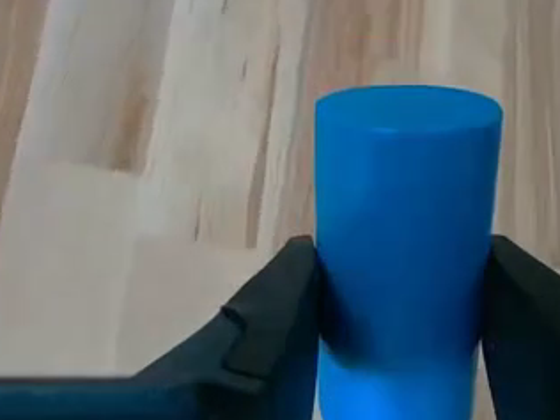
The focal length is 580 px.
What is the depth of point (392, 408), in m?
0.096
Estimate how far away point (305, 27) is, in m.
0.254
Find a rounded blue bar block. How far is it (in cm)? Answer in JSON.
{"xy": [406, 137], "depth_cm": 8.1}
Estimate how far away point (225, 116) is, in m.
0.230
